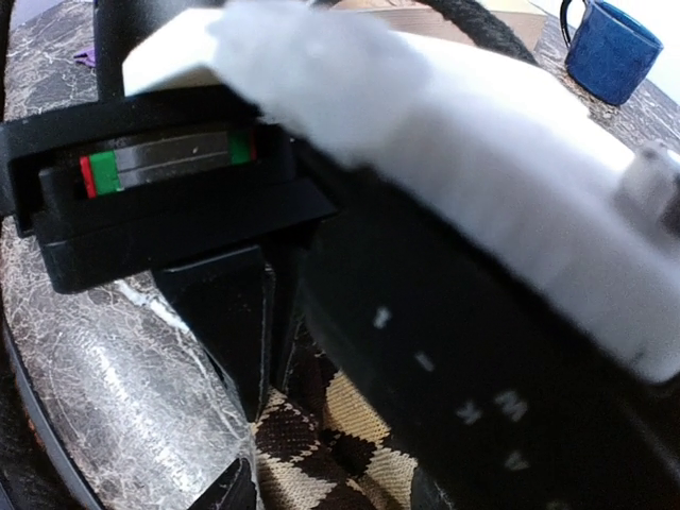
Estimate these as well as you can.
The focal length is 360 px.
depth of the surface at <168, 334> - 4.8 in
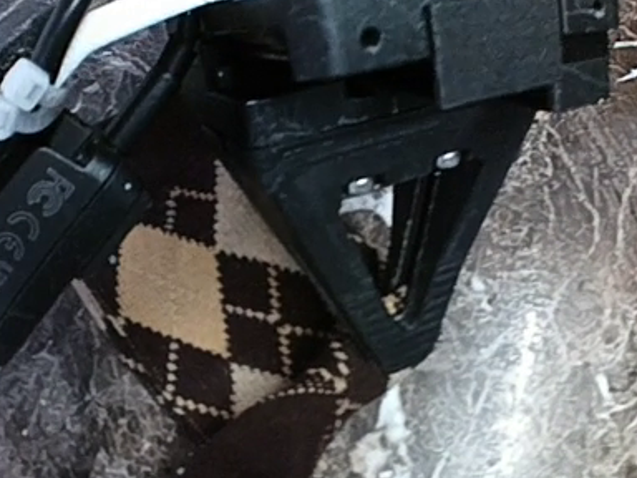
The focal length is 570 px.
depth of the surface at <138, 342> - 6.6 in
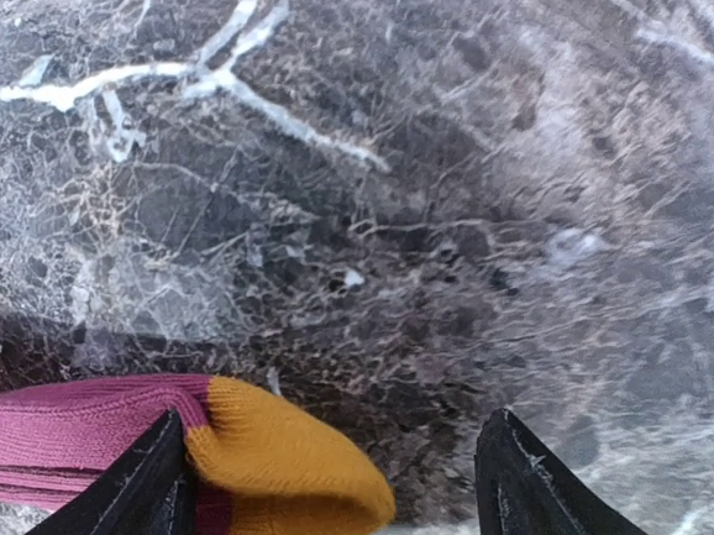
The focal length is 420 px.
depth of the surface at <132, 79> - 3.6 in
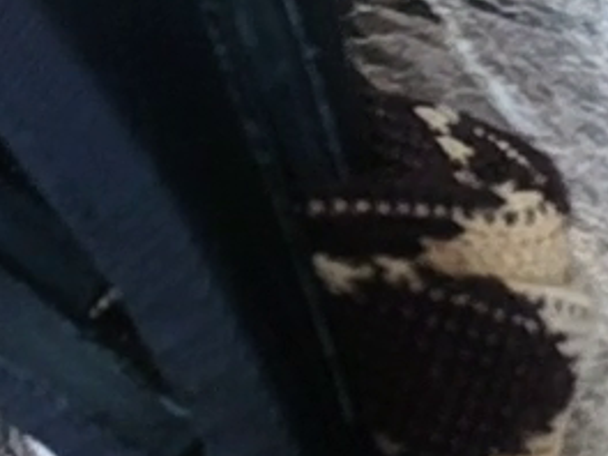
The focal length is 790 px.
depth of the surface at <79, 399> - 2.4 in
